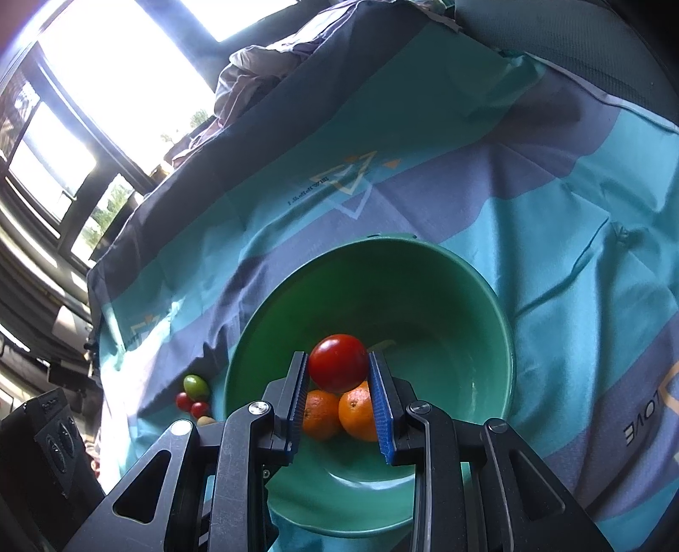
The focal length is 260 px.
Check which of the point at x=419, y=271 and the point at x=362, y=66 is farther from the camera.
point at x=362, y=66
Distance from camera to the point at x=529, y=125: does it exceed 60 centimeters? Write 1 for yes and 0 for no.
0
Measure how much further back the point at x=124, y=281 is relative to the point at x=473, y=144. Use centimeters.
19.8
Is the point at x=475, y=429 further back in the scene than the point at x=326, y=154? Write 1 for yes and 0 for no.
0
Could you work out the distance between the point at x=529, y=125 and the point at x=473, y=144 (centimeters)?
11.2
